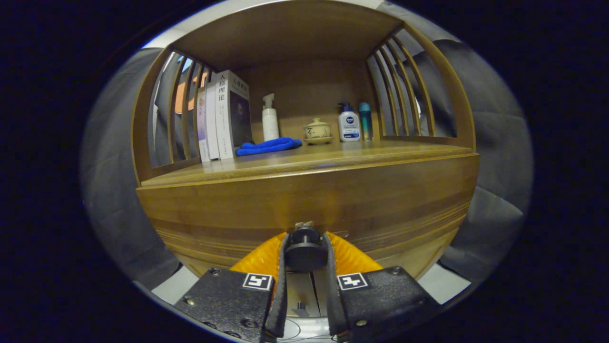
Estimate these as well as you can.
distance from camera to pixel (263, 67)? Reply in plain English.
Roughly 42.9 cm from the viewpoint.

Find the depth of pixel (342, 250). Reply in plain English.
Pixel (342, 250) sits about 10.3 cm away.

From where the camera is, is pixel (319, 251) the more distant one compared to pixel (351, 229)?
no

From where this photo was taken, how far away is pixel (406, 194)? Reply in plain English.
It's roughly 13.2 cm from the lens.

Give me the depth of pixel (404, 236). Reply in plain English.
Close to 14.5 cm.

